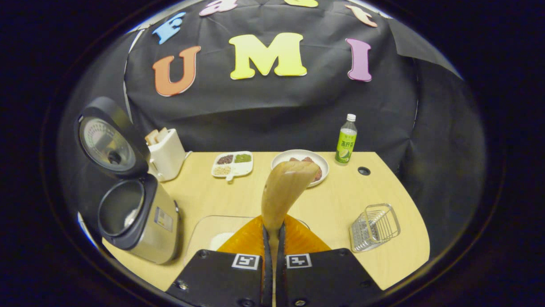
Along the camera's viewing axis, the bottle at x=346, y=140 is 45.6 cm out.
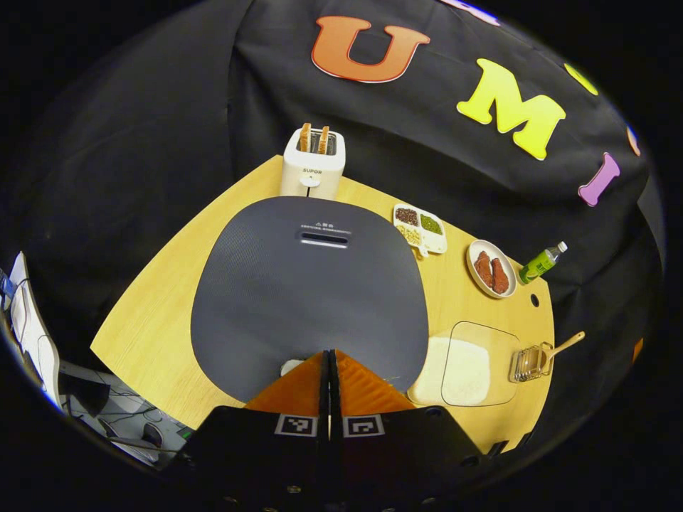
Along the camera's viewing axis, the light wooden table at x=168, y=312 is 26.7 cm out.
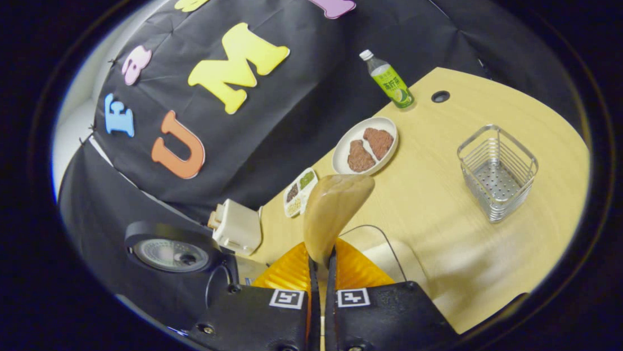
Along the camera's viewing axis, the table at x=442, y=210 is 23.8 cm out.
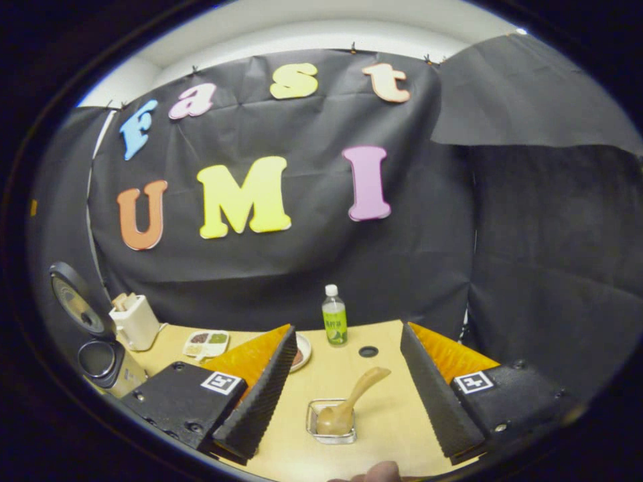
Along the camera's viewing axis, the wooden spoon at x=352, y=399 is 23.3 cm out.
